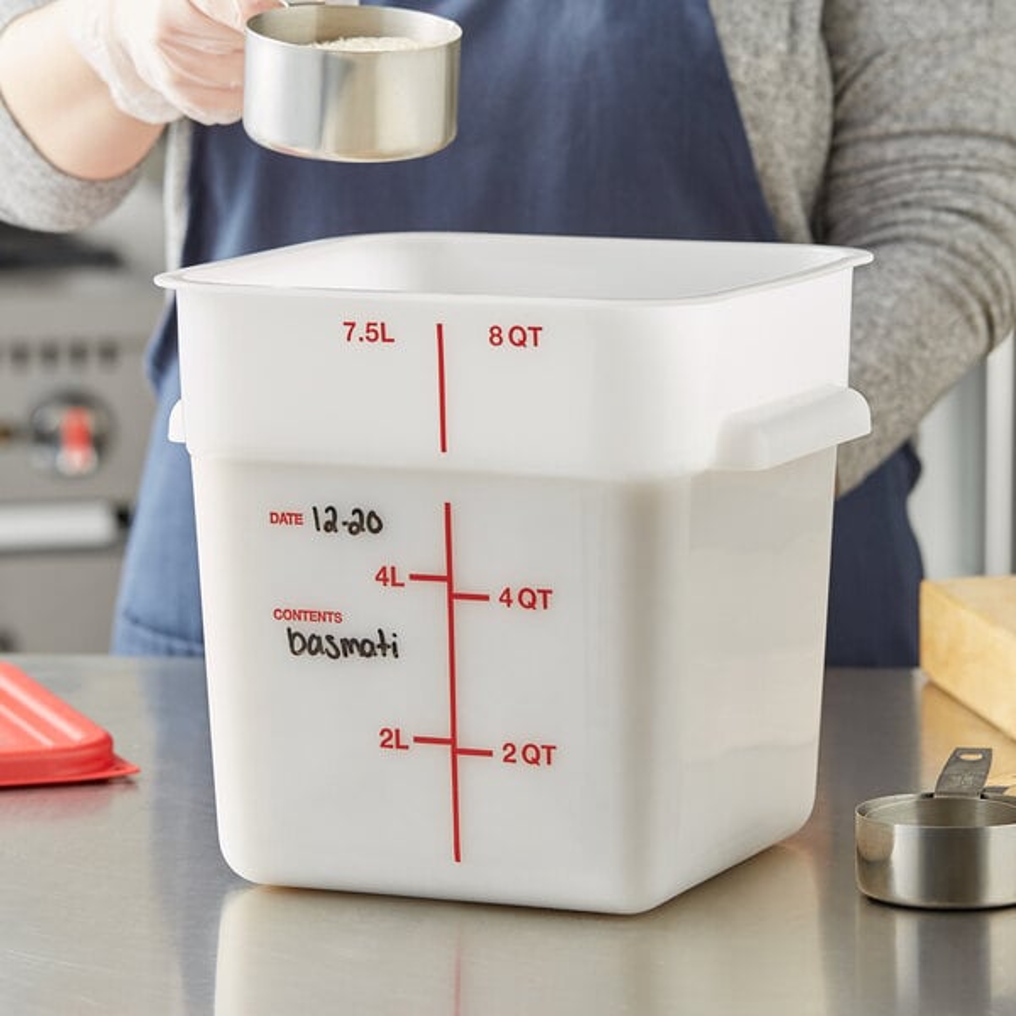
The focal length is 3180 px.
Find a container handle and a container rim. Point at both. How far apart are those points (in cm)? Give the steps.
Container handle: at (791, 429), depth: about 118.4 cm
Container rim: at (444, 297), depth: about 114.4 cm
Offset across the image: about 13.7 cm
Depth offset = 118.4 - 114.4 = 4.0 cm
Total distance = sqrt(offset across the image^2 + depth offset^2) = sqrt(13.7^2 + 4.0^2) = 14.3 cm
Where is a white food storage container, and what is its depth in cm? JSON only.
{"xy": [515, 554], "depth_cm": 116.3}
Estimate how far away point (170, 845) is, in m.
1.305
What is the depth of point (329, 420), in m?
1.168
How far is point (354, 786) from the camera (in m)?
1.204
